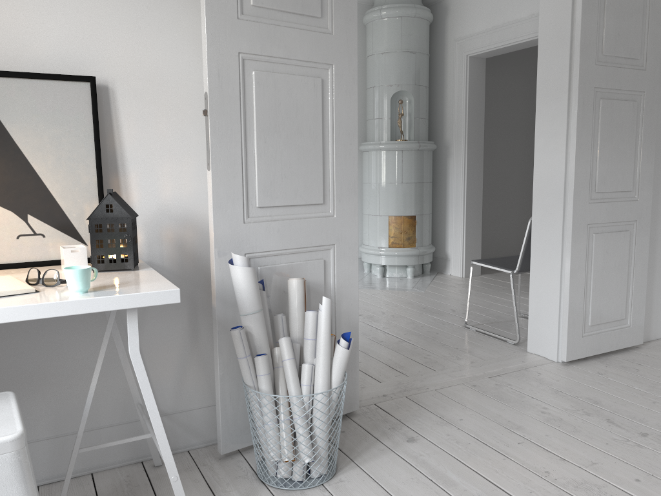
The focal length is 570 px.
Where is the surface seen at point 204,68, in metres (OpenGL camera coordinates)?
(-0.43, 0.61, -1.97)

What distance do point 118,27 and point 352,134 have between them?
950 mm

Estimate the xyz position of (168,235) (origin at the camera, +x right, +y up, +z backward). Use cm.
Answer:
(-60, 4, -211)

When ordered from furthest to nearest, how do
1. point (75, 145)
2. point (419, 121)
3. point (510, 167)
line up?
point (510, 167) > point (419, 121) > point (75, 145)

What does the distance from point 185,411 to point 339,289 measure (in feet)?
2.54

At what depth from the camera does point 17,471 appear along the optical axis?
3.95ft

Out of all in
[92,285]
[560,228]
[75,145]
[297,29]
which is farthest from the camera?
[560,228]

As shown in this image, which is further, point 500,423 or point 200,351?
point 500,423

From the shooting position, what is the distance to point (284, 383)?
2.03 m

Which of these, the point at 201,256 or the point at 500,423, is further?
the point at 500,423

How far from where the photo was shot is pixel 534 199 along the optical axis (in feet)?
10.7

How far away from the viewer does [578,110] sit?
2.95 m

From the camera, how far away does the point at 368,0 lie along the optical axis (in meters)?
5.72

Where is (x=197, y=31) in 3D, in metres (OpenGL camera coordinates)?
(-0.48, 0.78, -2.08)

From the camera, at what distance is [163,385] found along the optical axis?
7.10 feet

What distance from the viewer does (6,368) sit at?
6.27 ft

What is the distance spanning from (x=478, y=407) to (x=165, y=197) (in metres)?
1.65

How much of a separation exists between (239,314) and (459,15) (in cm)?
450

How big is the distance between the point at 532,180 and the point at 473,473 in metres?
5.70

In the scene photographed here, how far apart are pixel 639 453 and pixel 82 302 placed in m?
2.04

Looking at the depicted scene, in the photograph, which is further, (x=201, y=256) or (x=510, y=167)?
(x=510, y=167)

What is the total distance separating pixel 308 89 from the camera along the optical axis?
2.21 m

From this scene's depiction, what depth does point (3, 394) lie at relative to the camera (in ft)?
4.69
